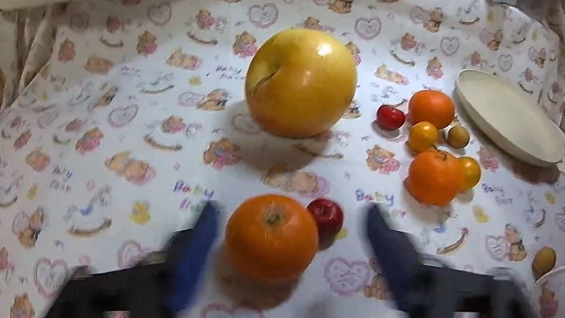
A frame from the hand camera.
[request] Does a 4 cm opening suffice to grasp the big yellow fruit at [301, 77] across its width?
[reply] Nope
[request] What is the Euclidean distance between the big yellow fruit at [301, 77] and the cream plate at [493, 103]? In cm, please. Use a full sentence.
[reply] The actual distance between the big yellow fruit at [301, 77] and the cream plate at [493, 103] is close to 31.7 cm.
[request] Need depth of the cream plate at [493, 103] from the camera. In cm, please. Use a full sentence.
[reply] Looking through the camera, the cream plate at [493, 103] is about 30.6 cm away.
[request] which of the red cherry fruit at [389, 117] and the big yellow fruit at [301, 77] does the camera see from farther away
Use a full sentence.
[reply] Between the red cherry fruit at [389, 117] and the big yellow fruit at [301, 77], the object deeper in the scene is the red cherry fruit.
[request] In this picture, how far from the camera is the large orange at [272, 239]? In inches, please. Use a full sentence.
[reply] Measured from the camera, the large orange at [272, 239] is 4.7 in away.
